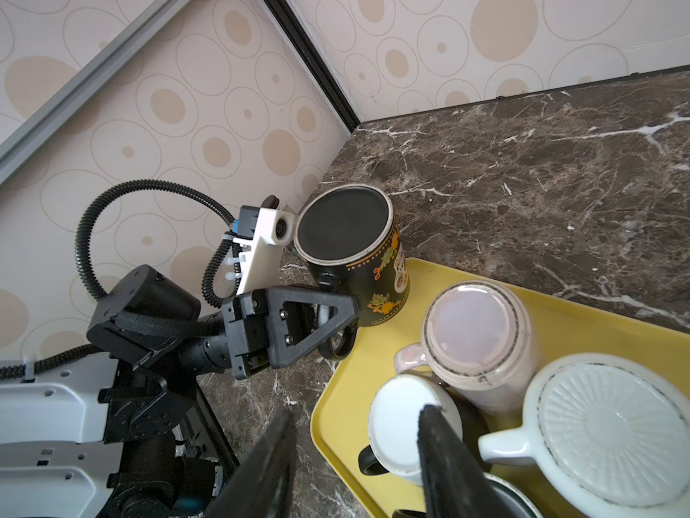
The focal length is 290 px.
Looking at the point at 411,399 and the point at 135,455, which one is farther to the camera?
the point at 135,455

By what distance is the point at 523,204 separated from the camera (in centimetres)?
38.0

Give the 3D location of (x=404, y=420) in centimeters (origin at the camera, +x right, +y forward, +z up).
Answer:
(4.9, 23.1, -12.1)

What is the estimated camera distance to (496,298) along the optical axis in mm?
221

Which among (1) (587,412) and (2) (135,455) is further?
(2) (135,455)

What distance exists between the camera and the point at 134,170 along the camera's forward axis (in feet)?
1.85

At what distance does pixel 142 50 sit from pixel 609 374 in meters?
0.78

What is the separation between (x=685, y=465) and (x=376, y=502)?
0.26 meters

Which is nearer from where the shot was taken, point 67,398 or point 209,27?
point 67,398

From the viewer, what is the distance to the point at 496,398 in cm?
21.6

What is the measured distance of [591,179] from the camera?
0.34 meters

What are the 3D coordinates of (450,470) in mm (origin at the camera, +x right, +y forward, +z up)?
(24, 66, -46)

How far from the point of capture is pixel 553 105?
43.5 cm

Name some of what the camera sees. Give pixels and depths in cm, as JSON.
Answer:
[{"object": "white mug", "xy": [396, 426], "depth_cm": 23.2}, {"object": "black mug", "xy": [348, 238], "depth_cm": 27.4}]

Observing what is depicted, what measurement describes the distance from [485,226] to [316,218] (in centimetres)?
24.7

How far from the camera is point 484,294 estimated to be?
228 millimetres

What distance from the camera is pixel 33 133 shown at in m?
0.46

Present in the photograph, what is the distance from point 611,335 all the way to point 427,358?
0.18 meters
